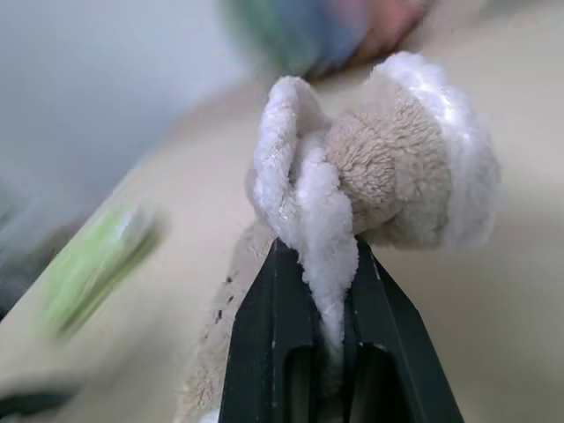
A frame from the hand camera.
How far away from the viewer does the point at x=408, y=208 sit? Roughly is fine.
Around 8 cm.
Is the separation between the point at x=274, y=265 and the camera under 16 cm?
Yep.
How far away does the point at x=400, y=242 sit from the point where this was shot? Roughly is fine.
Around 8 cm.
How far is the point at x=410, y=241 from me, looking through this camera? Roughly is fine.
Around 8 cm.
The point at x=323, y=186 closer than 3 cm to the lens?
Nope.
Distance of the point at x=293, y=197 from the lens? Roughly is fine.
Around 7 cm.
